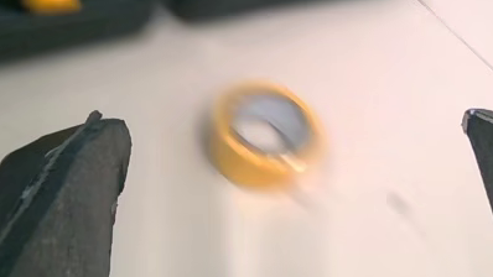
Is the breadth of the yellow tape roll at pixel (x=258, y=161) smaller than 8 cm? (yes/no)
Yes

